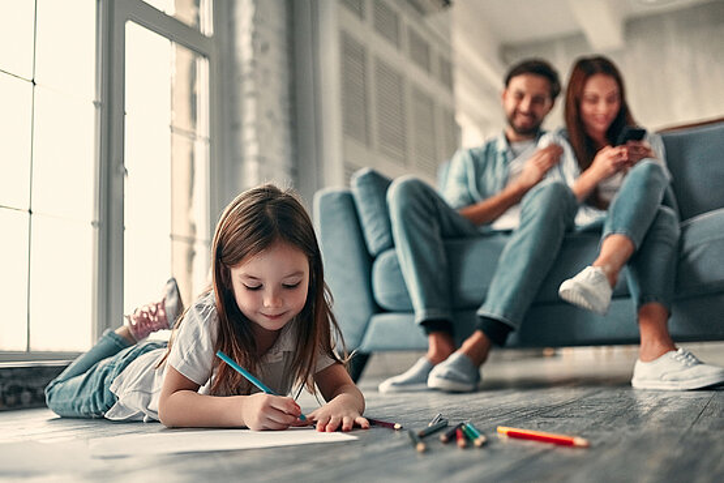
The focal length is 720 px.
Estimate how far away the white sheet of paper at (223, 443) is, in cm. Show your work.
Opposite edges: (90, 447), (350, 433)
Physical size: about 34.8 cm
Size in pixels = sqrt((350 - 90)^2 + (447 - 433)^2) = 260 px
Distance from the camera = focal length * physical size / size in pixels = 720 * 34.8 / 260 = 96.4 cm
